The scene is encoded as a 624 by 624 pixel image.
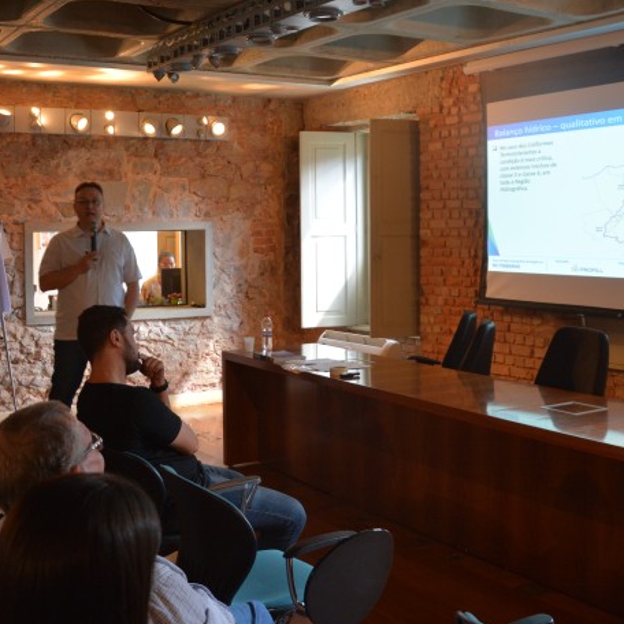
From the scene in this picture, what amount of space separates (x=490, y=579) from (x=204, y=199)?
5436 millimetres

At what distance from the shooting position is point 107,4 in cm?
630

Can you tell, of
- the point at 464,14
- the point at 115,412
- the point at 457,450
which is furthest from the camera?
the point at 464,14

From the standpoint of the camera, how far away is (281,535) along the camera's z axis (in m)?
3.66

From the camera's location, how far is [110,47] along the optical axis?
7.23m

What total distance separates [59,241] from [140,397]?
9.71ft

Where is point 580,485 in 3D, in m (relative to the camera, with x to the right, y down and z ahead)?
(1.13, 0.73, 3.94)

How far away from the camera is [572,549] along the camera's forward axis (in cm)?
399

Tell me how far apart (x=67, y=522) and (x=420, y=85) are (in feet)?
22.9

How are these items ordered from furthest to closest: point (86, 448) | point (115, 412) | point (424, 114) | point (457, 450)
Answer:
1. point (424, 114)
2. point (457, 450)
3. point (115, 412)
4. point (86, 448)

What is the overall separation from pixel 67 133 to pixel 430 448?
4791mm

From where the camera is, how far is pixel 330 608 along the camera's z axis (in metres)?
2.75

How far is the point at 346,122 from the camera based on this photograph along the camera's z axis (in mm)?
8706

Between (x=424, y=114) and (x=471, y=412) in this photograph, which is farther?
(x=424, y=114)

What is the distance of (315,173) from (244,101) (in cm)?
100

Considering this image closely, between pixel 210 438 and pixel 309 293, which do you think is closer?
pixel 210 438

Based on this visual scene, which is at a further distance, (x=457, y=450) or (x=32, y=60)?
(x=32, y=60)

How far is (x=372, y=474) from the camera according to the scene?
16.9 feet

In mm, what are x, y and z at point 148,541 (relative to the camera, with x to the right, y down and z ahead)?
(-238, 333, 1359)

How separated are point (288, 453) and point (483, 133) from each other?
300cm

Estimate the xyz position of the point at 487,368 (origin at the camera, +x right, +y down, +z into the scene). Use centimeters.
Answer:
(108, 35, 571)

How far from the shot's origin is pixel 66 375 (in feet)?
19.4

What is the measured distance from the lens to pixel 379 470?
510 centimetres
